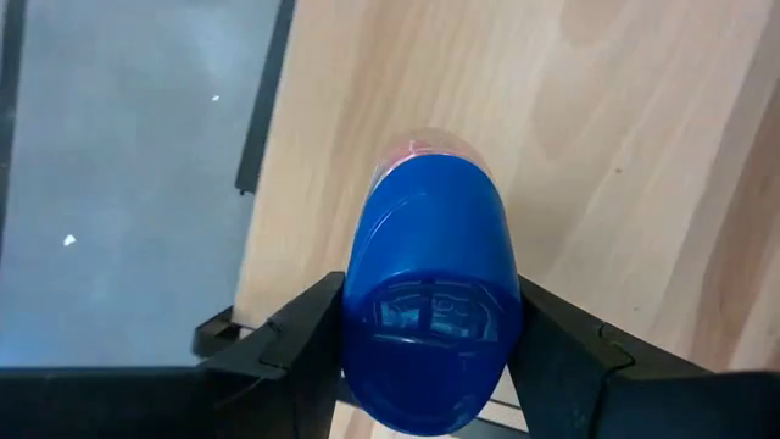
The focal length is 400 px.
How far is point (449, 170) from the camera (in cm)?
10.4
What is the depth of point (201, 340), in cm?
17.1
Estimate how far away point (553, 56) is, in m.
0.167
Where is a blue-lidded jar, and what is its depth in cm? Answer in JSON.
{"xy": [432, 312], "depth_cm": 8.3}
